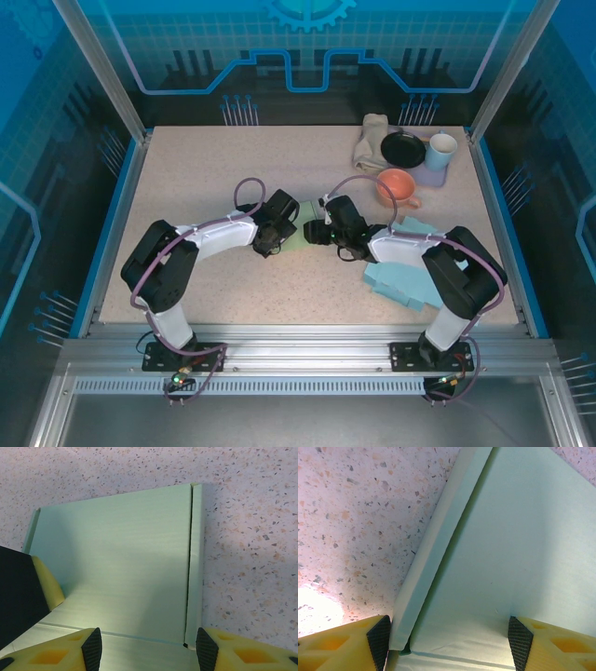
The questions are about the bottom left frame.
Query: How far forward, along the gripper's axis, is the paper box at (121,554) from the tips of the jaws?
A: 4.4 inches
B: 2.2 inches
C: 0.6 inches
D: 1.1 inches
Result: B
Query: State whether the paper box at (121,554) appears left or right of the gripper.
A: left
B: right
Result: A
